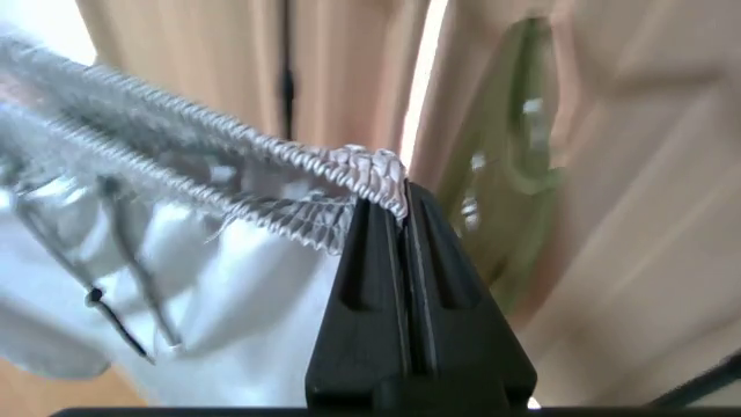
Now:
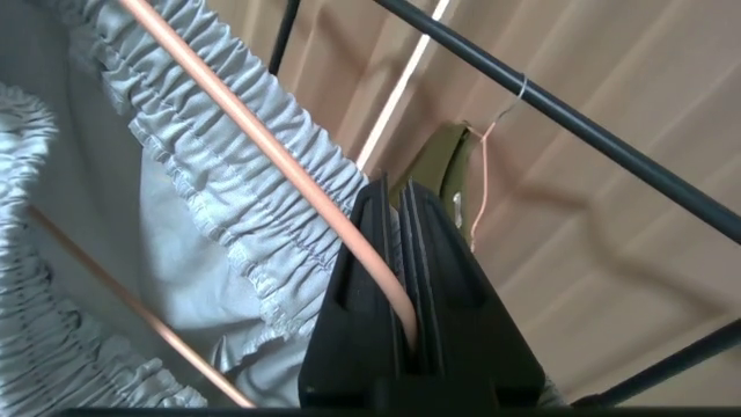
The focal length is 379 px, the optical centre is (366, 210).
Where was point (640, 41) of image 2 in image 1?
out of view
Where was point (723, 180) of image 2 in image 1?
out of view
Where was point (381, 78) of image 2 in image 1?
[410, 2]
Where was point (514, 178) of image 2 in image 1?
[604, 72]
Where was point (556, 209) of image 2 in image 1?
[671, 95]
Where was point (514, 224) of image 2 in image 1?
[615, 130]
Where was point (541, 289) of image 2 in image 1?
[667, 201]
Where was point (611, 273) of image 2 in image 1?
out of view
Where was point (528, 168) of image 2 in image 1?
[622, 53]
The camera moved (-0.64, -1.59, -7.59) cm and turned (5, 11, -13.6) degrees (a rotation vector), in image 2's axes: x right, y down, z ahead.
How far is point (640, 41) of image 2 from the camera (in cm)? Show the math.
In image 1: out of view, so can't triangulate
Depth by eye ≈ 48.1 cm
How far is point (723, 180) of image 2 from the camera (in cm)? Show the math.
In image 1: out of view, so can't triangulate
Depth by eye ≈ 50.3 cm
